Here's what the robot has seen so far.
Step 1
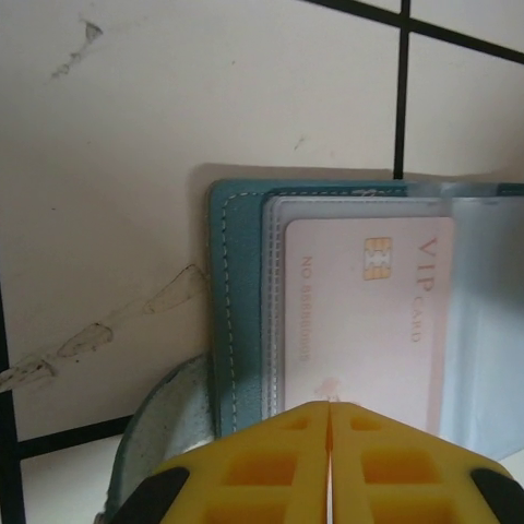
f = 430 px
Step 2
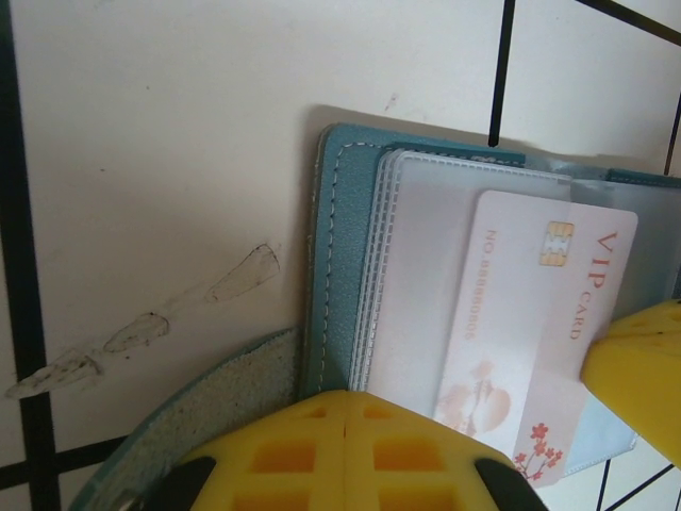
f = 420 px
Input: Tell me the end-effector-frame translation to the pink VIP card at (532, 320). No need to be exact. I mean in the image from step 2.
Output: 2 inches right; 0 inches up; 1 inch forward.
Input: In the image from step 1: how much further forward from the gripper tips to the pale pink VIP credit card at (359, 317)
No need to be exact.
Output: 1 inch.
